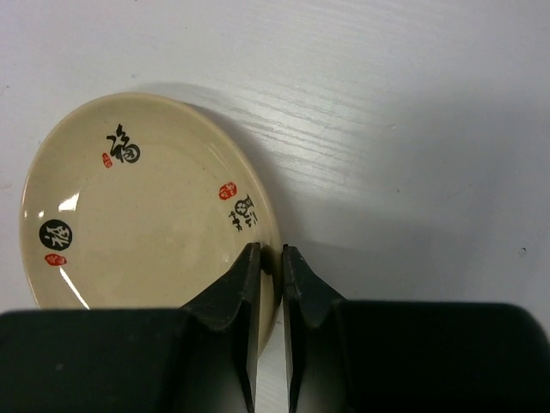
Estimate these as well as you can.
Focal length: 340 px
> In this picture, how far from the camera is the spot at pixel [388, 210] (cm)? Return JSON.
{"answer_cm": 14.4}
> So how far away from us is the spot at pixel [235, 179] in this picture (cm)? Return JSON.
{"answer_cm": 15.6}
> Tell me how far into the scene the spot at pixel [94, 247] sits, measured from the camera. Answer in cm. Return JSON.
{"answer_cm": 18.7}
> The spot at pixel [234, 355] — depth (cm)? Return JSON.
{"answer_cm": 6.2}
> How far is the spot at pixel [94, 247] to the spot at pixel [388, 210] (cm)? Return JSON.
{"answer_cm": 15.6}
